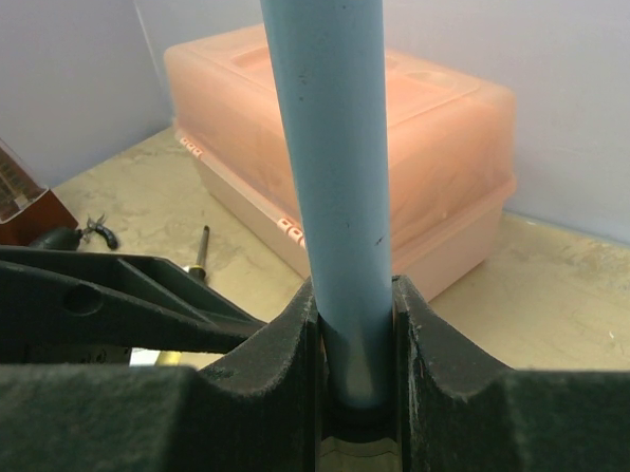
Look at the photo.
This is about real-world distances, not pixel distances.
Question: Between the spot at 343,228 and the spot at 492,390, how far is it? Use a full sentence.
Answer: In the real scene, the spot at 492,390 and the spot at 343,228 are separated by 5.4 cm, point to point.

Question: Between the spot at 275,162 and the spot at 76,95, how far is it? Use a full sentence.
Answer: In the real scene, the spot at 76,95 and the spot at 275,162 are separated by 55.9 cm, point to point.

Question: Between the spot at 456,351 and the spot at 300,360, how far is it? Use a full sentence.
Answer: In the real scene, the spot at 300,360 and the spot at 456,351 are separated by 2.9 cm, point to point.

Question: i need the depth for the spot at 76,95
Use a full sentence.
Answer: Along the camera's viewing axis, the spot at 76,95 is 82.1 cm out.

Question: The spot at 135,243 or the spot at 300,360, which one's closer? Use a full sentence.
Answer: The spot at 300,360 and the spot at 135,243 differ in depth, and the closer of them is the spot at 300,360.

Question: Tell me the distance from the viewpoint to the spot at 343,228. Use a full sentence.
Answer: The distance from the camera to the spot at 343,228 is 8.9 cm.

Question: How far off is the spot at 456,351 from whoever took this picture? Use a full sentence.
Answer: The distance between the lens and the spot at 456,351 is 8.2 cm.

